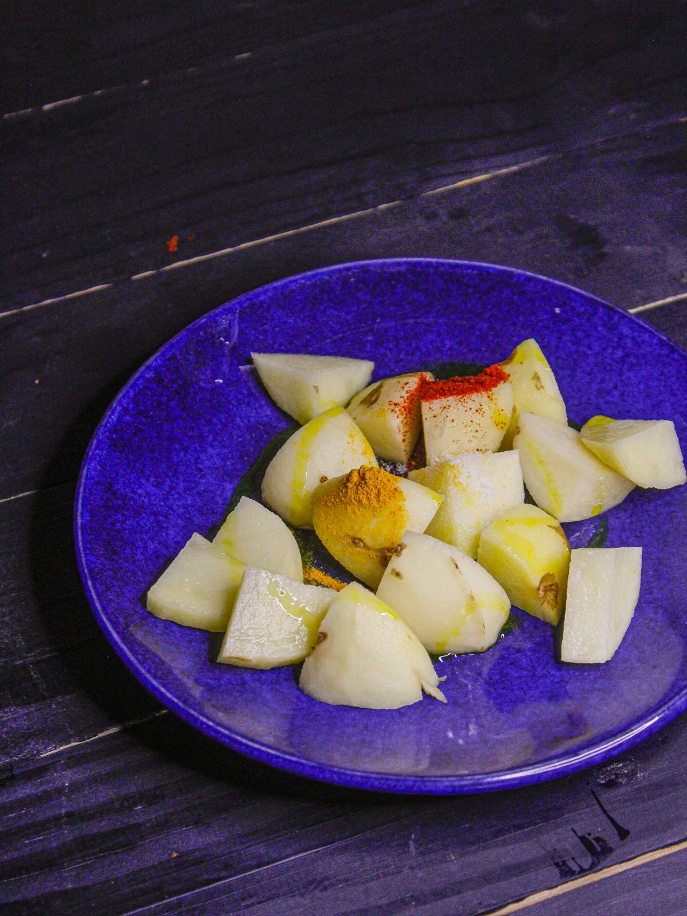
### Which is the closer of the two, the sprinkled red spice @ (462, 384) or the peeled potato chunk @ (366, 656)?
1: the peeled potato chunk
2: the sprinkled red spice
1: the peeled potato chunk

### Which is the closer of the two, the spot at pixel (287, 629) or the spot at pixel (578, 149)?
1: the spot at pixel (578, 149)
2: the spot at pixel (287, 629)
2: the spot at pixel (287, 629)

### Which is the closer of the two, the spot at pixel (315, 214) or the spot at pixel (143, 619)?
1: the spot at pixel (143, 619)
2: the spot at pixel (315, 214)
1: the spot at pixel (143, 619)

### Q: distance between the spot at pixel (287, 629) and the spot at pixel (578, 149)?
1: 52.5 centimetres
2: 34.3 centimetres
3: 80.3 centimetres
2: 34.3 centimetres

